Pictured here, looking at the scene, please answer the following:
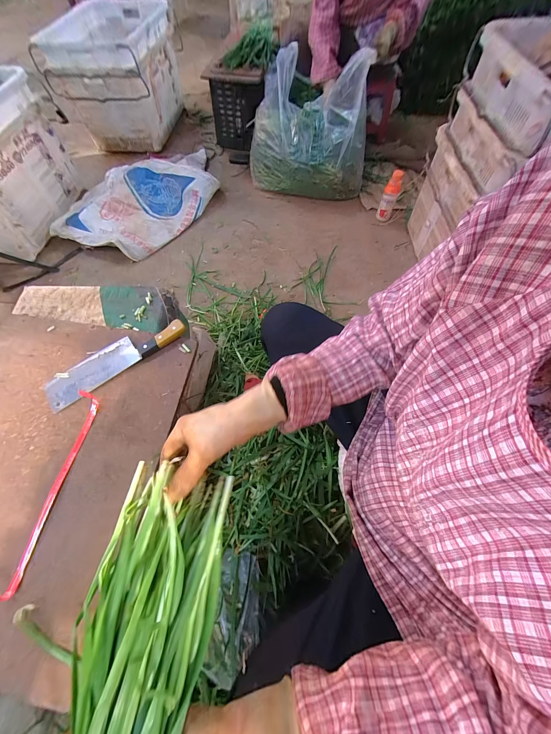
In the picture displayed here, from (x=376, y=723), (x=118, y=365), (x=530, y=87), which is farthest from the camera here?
(x=530, y=87)

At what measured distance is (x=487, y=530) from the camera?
193 millimetres

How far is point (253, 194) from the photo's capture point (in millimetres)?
1280

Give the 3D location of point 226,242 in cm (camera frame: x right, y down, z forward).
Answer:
(-21.8, -56.0, 116.0)

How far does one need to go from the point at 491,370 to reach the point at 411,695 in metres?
0.270

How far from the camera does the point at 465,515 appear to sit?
0.207 metres

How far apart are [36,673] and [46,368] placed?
1.437ft

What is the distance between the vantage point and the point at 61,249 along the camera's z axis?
111.5 cm

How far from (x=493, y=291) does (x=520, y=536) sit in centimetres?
17.3

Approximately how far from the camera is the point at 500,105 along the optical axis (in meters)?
0.634

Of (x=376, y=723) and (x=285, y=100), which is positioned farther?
(x=285, y=100)

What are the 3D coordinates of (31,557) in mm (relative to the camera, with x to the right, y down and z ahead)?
(-349, 272, 370)

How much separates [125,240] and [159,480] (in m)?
1.116

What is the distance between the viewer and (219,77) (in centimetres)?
111.5

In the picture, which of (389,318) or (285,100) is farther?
(285,100)

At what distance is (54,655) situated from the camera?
325 millimetres

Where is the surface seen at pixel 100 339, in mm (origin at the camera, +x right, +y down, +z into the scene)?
(-350, -55, 518)

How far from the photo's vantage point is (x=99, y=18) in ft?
4.140

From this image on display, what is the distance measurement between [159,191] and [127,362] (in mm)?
1096

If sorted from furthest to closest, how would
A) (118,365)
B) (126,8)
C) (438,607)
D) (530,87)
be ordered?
(126,8), (530,87), (118,365), (438,607)

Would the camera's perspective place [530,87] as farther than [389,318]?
Yes

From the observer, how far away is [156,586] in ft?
0.738

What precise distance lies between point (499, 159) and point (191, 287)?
39.47 inches
